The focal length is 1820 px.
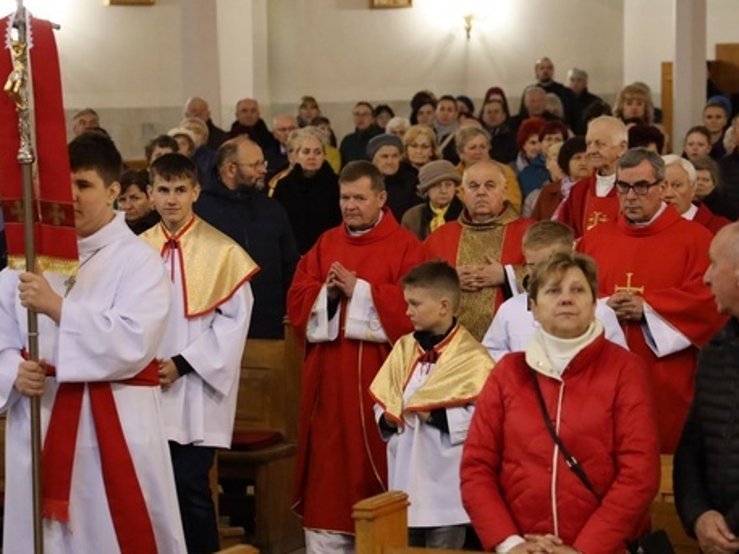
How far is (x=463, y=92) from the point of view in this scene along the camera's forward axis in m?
22.4

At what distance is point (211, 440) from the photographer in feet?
20.6

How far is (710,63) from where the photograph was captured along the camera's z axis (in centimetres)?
2114

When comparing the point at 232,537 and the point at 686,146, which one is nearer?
the point at 232,537

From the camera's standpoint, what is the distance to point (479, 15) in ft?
73.2

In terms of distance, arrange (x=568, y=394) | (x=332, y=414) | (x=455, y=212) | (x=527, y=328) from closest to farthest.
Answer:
1. (x=568, y=394)
2. (x=527, y=328)
3. (x=332, y=414)
4. (x=455, y=212)

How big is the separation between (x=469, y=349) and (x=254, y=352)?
228 cm

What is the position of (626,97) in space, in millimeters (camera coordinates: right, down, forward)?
(1974, -1378, 13923)

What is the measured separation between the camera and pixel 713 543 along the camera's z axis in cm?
455

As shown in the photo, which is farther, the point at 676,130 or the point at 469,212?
the point at 676,130

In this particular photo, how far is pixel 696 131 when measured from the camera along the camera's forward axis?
1138 cm

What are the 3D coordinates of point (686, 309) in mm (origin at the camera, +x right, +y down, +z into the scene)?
(1149, 117, 6564)

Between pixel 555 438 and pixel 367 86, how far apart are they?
17.6 m

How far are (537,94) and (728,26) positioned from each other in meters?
6.84

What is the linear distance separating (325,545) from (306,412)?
22.1 inches

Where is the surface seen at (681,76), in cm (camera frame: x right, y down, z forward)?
(275, -176, 1595)

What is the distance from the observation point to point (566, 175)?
376 inches

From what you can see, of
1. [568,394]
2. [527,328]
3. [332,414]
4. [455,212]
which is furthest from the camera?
[455,212]

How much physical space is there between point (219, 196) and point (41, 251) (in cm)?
381

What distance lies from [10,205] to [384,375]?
6.79 ft

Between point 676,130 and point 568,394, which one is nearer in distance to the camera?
point 568,394

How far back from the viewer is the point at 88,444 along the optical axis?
5.26 m

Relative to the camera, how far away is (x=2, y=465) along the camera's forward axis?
24.0ft
